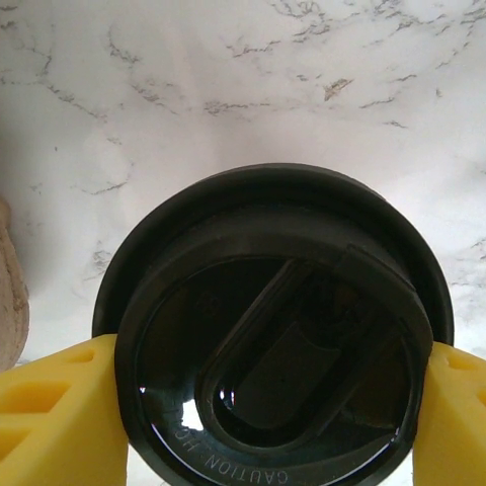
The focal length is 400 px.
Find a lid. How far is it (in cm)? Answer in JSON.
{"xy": [275, 321], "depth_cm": 8.4}
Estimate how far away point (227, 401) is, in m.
0.088
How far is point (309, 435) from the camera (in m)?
0.087
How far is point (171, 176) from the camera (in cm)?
19.6
